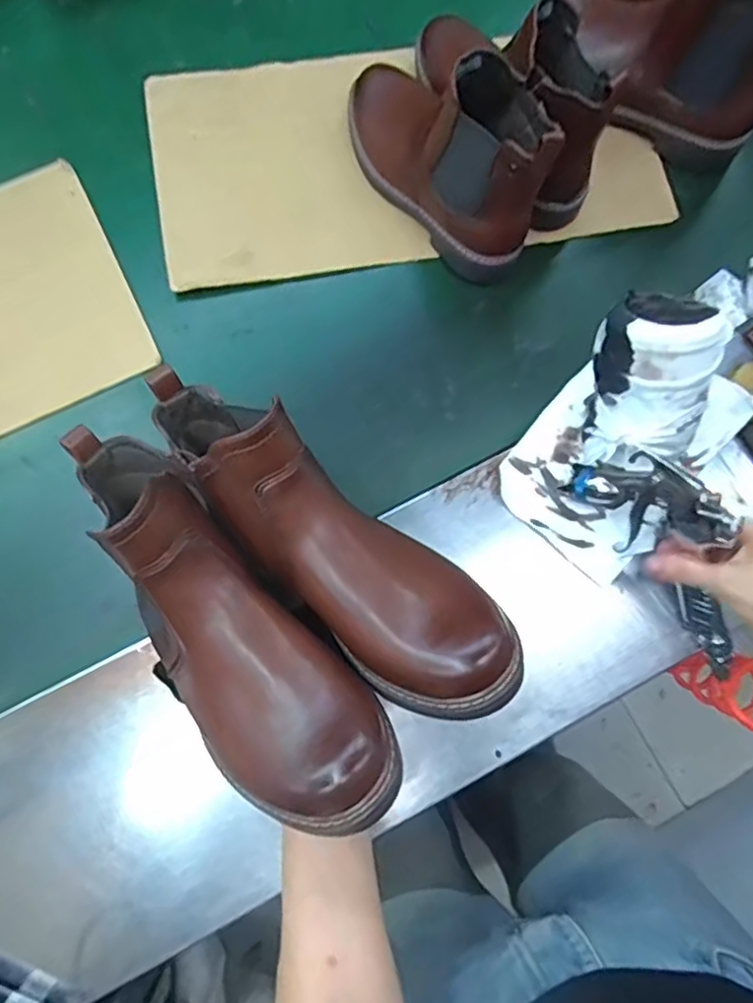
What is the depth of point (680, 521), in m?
0.483
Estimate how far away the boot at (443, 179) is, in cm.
57.3
